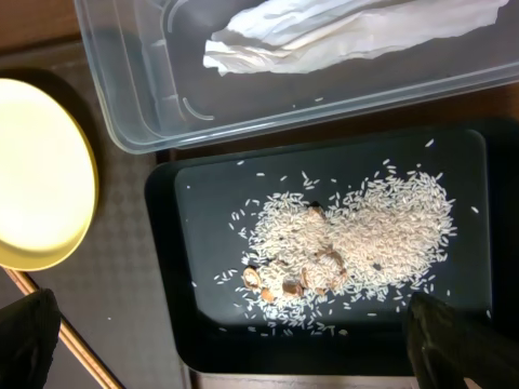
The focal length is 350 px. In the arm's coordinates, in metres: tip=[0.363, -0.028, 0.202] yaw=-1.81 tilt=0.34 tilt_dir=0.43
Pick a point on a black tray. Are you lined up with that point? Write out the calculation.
Black tray: at (481, 151)
Where the gripper would land: (281, 193)
Error right in the image ≈ 0.146 m
Error up in the image ≈ 0.038 m
Image right, in the arm's axes = (cos(yaw), sin(yaw)) = (cos(-1.81), sin(-1.81)) = (-0.237, -0.972)
Image up, in the arm's axes = (-sin(yaw), cos(yaw)) = (0.972, -0.237)
Move = error right × image right + error up × image up = 0.146 × (-0.237, -0.972) + 0.038 × (0.972, -0.237) = (0.002, -0.151) m
Target = tip + move = (0.363, -0.028) + (0.002, -0.151) = (0.365, -0.179) m
Distance to move = √(0.002² + (-0.151)²) = 0.151 m
Lined up (within 0.02 m)? 0.151 ≥ 0.02, so no
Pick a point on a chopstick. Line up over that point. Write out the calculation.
Chopstick: at (70, 338)
Where the gripper would land: (281, 193)
Error right in the image ≈ -0.221 m
Error up in the image ≈ -0.168 m
Image right, in the arm's axes = (cos(yaw), sin(yaw)) = (cos(-1.81), sin(-1.81)) = (-0.237, -0.972)
Image up, in the arm's axes = (-sin(yaw), cos(yaw)) = (0.972, -0.237)
Move = error right × image right + error up × image up = -0.221 × (-0.237, -0.972) + (-0.168) × (0.972, -0.237) = (-0.111, 0.255) m
Target = tip + move = (0.363, -0.028) + (-0.111, 0.255) = (0.252, 0.227) m
Distance to move = √((-0.111)² + 0.255²) = 0.278 m
Lined up before moving (within 0.02 m)? 0.278 ≥ 0.02, so no
